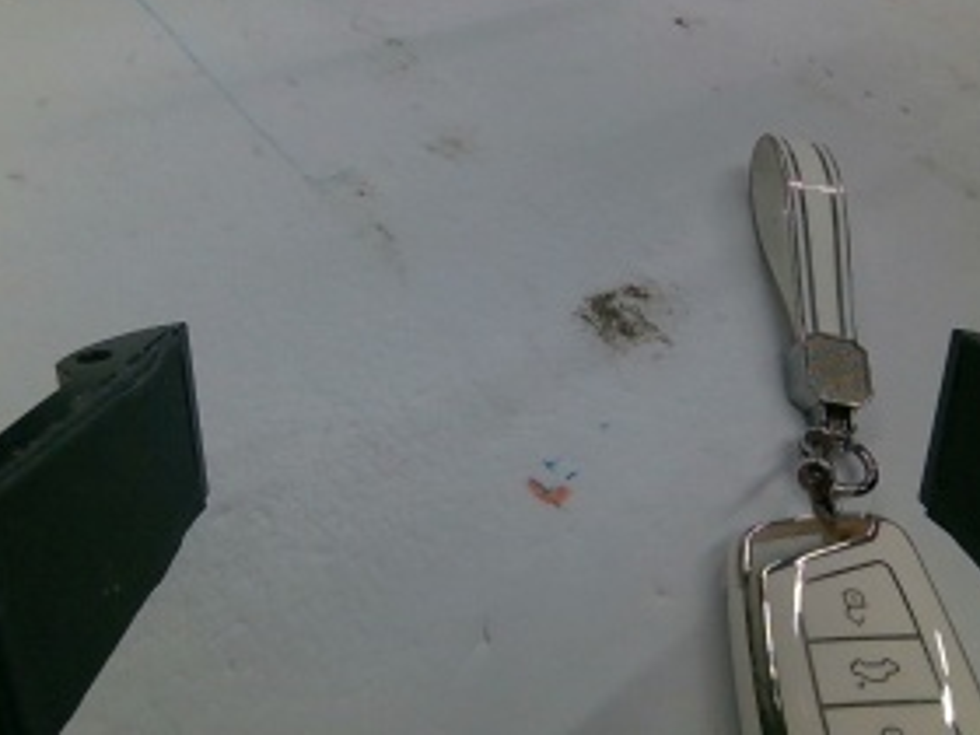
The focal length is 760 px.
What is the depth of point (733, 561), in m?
0.147
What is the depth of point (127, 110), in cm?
21.2
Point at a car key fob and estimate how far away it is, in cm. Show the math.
Position in the image: (848, 656)
Opposite edges: (733, 624), (950, 624)
Size in the image = 950 - 733 = 217 px
True size ≈ 3.8 cm
Depth = focal length * true size / size in the image = 760 * 3.8 / 217 = 13.3 cm
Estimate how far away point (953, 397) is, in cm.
9.1
